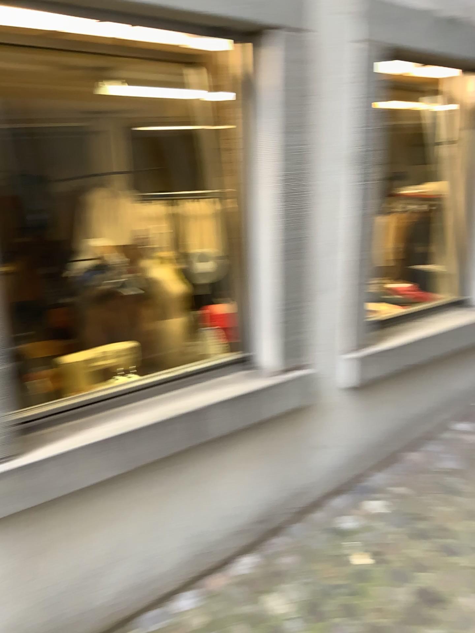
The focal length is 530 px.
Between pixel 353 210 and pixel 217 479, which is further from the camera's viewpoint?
pixel 353 210

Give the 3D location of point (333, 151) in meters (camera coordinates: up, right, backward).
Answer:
(0.60, 0.37, -1.99)

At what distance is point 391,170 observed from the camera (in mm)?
2895

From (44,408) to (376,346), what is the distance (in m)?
1.43

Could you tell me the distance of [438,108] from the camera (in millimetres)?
2734

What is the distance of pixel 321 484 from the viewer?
7.57 ft

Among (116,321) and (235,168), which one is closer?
(235,168)

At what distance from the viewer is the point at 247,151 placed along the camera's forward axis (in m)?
1.75

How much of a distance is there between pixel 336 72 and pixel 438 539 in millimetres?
1767

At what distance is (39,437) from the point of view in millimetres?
1521

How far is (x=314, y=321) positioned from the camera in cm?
212

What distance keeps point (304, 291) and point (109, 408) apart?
33.6 inches

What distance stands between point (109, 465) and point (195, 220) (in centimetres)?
95

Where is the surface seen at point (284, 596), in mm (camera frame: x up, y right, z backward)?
(-960, 161, -1771)

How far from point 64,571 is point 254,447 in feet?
2.55

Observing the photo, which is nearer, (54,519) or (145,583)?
(54,519)

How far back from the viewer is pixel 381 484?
229cm

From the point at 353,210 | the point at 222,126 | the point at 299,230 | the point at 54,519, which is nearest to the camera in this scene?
the point at 54,519

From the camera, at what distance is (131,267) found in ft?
13.1

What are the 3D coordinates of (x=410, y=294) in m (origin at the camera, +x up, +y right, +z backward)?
(0.08, 0.94, -2.84)

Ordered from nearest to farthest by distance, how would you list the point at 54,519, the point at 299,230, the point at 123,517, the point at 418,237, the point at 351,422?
the point at 54,519, the point at 123,517, the point at 299,230, the point at 351,422, the point at 418,237

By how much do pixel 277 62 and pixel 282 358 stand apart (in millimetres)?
1053

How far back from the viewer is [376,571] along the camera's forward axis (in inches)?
72.4
